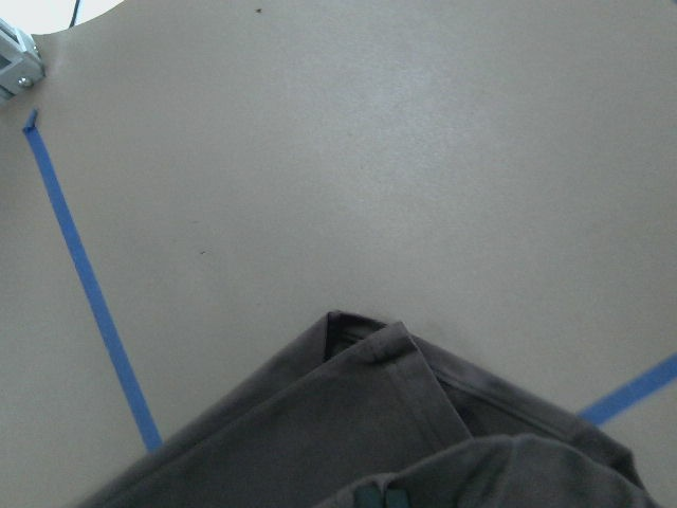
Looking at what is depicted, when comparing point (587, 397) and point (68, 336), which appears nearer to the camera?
point (587, 397)

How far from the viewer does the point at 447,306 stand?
267 millimetres

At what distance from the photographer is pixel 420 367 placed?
261 millimetres

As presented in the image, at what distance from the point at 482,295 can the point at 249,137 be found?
7.02 inches

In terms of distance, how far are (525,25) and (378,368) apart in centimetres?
23.0

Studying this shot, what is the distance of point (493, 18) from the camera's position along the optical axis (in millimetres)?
312

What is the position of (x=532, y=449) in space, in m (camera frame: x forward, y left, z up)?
(0.222, -0.087, -0.089)

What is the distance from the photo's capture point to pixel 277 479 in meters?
0.260

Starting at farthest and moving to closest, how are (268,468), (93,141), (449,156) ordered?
1. (93,141)
2. (449,156)
3. (268,468)

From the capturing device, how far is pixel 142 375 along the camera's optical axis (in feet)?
0.954

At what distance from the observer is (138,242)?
31.5 centimetres

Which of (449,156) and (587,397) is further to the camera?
(449,156)

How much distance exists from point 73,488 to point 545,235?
11.94 inches

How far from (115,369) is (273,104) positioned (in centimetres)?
19.5

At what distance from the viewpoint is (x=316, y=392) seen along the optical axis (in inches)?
10.56

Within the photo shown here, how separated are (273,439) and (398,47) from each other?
0.831ft

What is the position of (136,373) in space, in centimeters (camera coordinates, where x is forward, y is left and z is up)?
(29.2, 12.1, -7.2)

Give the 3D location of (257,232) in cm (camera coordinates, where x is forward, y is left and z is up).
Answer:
(30.1, 5.1, 1.2)

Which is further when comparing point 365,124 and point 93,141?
point 93,141

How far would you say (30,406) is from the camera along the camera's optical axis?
0.299 meters

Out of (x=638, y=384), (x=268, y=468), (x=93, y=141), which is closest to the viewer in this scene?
(x=638, y=384)

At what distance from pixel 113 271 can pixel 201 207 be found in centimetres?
6.9

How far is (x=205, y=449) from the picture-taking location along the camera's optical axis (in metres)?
0.272
